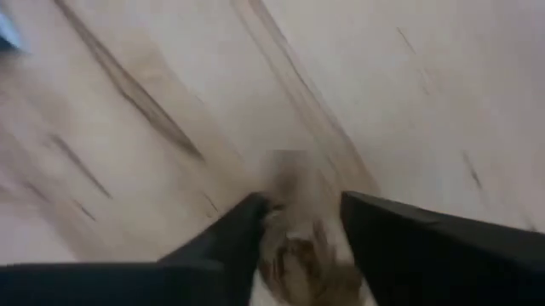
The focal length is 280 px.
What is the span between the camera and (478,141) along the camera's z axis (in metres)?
0.122

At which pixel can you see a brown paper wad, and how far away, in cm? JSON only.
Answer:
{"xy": [300, 256], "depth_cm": 12.3}

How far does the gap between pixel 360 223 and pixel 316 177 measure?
0.144ft

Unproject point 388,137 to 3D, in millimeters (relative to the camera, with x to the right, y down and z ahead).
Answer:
(51, -8, 122)

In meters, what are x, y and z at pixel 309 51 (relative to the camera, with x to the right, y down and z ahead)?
(0.015, -0.044, 0.116)

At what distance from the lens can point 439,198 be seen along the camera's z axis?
12.6 centimetres

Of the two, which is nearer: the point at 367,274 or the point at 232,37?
the point at 367,274

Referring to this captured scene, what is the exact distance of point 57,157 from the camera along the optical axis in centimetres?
12.2

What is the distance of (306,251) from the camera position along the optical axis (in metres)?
0.123

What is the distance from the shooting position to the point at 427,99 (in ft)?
0.392

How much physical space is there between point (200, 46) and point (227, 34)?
13mm

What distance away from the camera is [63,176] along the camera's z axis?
0.123 metres

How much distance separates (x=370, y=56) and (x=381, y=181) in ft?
0.181

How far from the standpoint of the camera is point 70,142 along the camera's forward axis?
0.121 meters

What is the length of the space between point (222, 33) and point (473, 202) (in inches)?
5.34

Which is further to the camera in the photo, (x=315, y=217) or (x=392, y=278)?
(x=315, y=217)

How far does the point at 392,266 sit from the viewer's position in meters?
0.063
